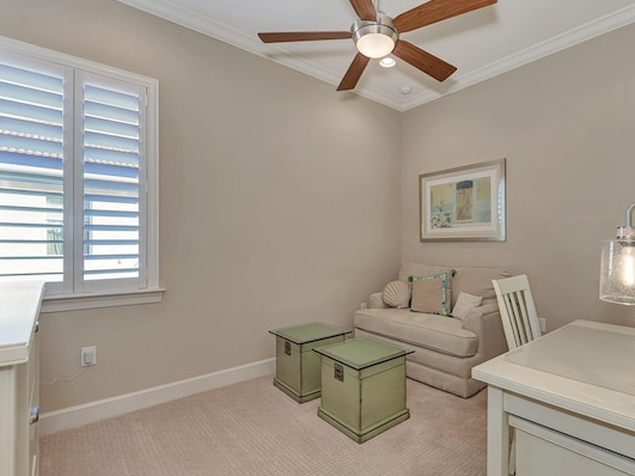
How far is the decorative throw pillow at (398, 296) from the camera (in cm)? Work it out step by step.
Edge pixels: (381, 294), (411, 294)
Physical size ≈ 30.9 cm
Size in pixels = 411 - 381 = 30 px
Focal length ≈ 340 px
Depth = focal length * physical size / size in pixels = 340 * 30.9 / 30 = 350.2 cm
